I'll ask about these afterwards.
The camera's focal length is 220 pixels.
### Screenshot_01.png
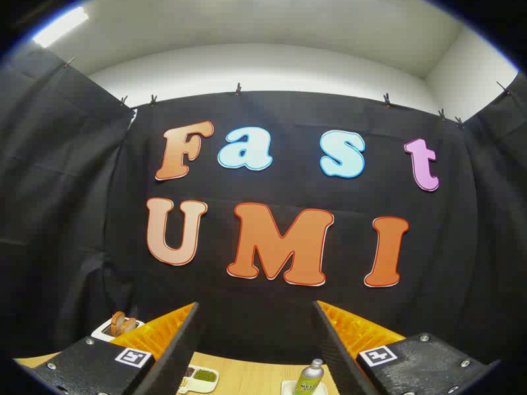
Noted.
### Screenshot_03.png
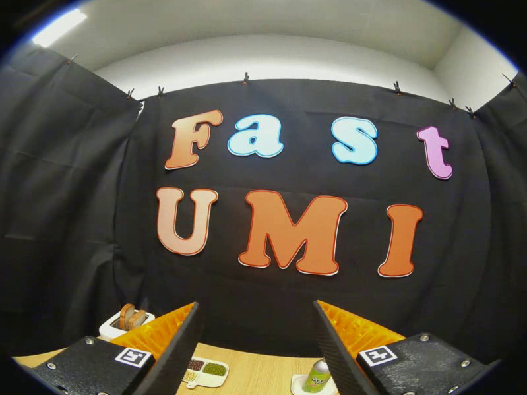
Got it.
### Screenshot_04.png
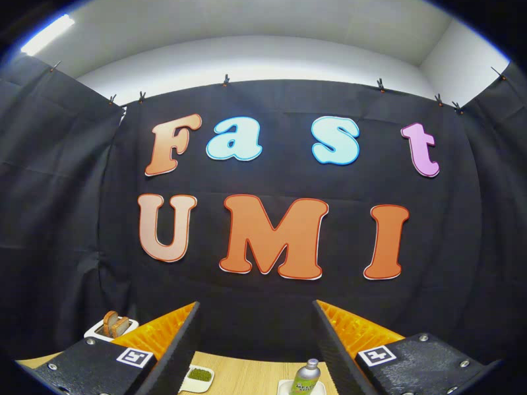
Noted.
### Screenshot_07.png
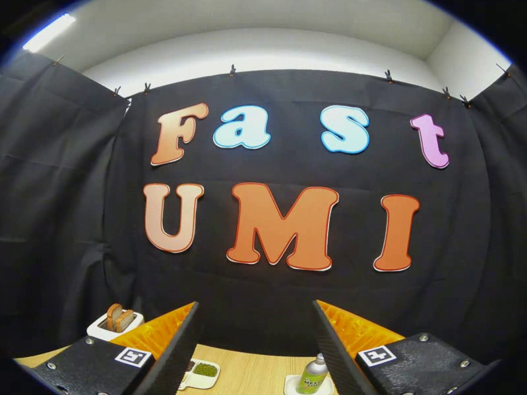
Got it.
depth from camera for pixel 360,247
approximately 24.9 inches
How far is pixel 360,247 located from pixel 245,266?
approximately 15.5 inches
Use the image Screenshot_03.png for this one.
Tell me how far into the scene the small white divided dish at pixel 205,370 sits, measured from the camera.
approximately 16.3 inches
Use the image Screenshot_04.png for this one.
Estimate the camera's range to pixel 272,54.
approximately 37.7 inches
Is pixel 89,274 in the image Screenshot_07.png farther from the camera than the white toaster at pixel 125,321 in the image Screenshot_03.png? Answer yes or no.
yes
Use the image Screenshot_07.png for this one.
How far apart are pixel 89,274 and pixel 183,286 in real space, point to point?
approximately 18.1 inches
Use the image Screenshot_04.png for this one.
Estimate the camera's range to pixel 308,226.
approximately 27.2 inches
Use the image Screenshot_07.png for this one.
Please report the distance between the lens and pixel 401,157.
approximately 25.5 inches
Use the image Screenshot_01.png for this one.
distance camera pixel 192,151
approximately 35.5 inches
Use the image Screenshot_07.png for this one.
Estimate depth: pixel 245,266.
approximately 27.5 inches
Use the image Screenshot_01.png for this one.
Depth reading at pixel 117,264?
approximately 31.1 inches
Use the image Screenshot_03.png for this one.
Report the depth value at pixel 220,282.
approximately 29.3 inches
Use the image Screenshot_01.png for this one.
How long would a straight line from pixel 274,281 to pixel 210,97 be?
approximately 40.4 inches
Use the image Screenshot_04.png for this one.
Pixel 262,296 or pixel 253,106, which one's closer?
pixel 262,296
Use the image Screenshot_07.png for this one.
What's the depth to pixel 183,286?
approximately 29.2 inches
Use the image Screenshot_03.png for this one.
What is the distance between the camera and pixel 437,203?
approximately 24.5 inches
